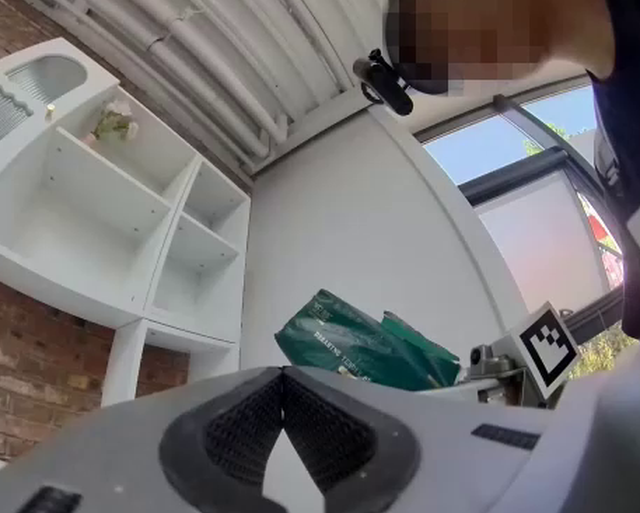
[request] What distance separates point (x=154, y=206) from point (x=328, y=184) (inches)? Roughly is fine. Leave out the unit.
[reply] 40
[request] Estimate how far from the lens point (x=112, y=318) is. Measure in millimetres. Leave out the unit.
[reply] 355
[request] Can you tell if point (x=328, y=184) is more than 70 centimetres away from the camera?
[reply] yes
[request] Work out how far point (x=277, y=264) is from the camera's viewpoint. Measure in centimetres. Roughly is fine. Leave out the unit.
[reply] 118
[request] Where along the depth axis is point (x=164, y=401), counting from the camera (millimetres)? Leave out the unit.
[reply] 57
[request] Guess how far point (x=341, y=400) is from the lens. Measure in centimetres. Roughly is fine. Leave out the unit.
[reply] 7
